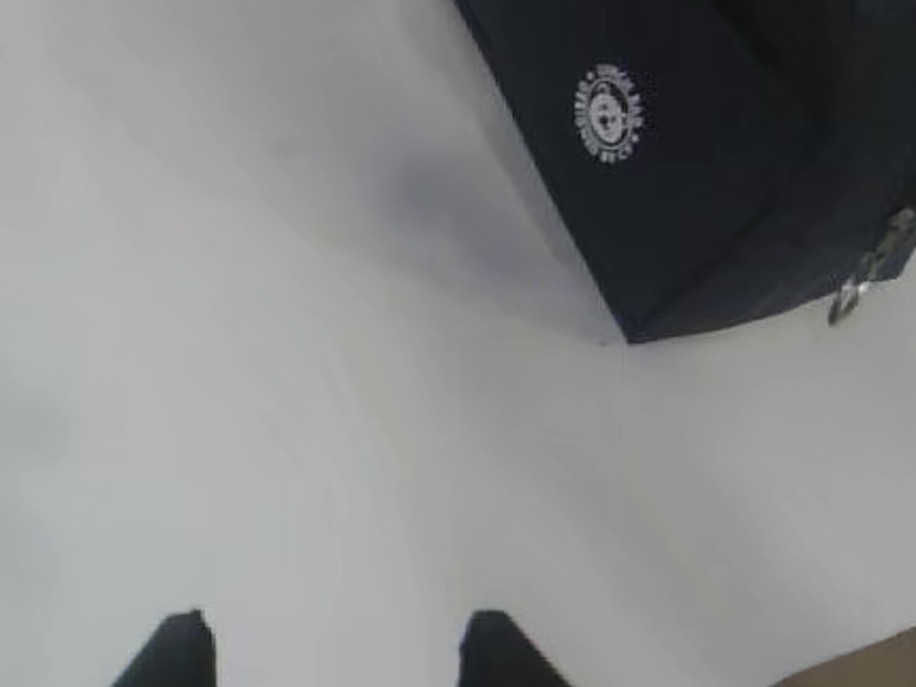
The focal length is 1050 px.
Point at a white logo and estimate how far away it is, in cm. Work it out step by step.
Position in the image: (607, 105)
Edges: (609, 65), (609, 163)
Apparent size = 163 − 65 = 98 px
Actual size ≈ 3.4 cm
Distance from the camera = focal length × actual size ÷ apparent size = 1050 × 3.4 ÷ 98 = 36.4 cm
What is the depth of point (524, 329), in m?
0.414
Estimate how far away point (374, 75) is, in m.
0.458
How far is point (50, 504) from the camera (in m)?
0.379
